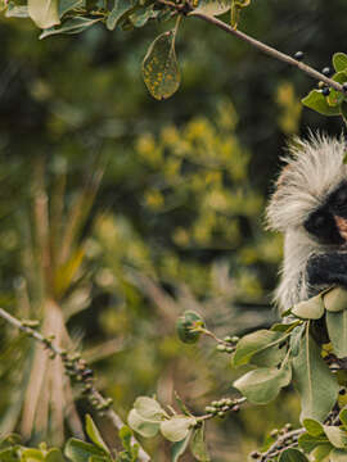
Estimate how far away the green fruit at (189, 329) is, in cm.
792.1
